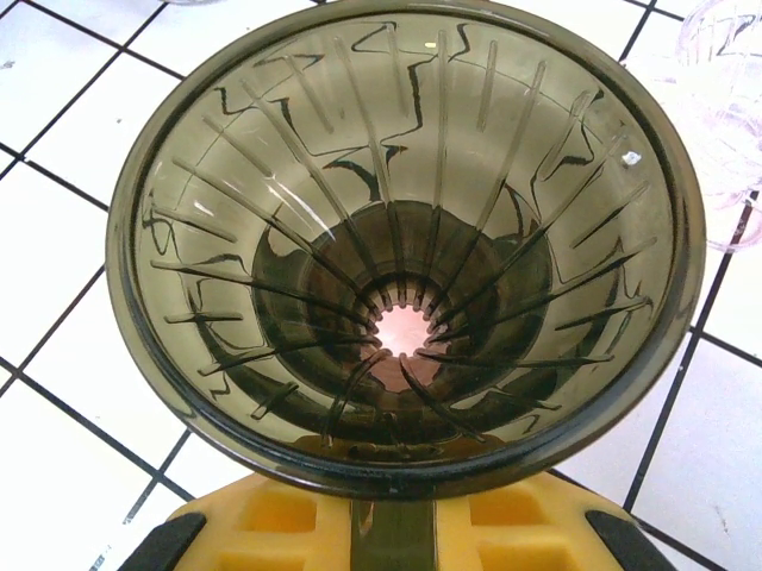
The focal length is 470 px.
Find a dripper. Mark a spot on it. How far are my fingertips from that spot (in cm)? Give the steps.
Where the fingertips would meet: pixel (391, 463), depth ≈ 9.3 cm
Dripper: pixel (476, 180), depth ≈ 13.1 cm
Ahead = object depth − fingertip depth = 13.1 − 9.3 = 3.8 cm
Right of the fingertips ≈ 2.5 cm
Down from the fingertips ≈ -6.5 cm
Straight-line distance = √(ahead² + right² + down²) = √(3.8² + 2.5² + (-6.5)²) = 7.9 cm
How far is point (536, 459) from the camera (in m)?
0.06
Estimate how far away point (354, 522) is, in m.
0.06
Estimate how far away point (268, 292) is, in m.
0.12
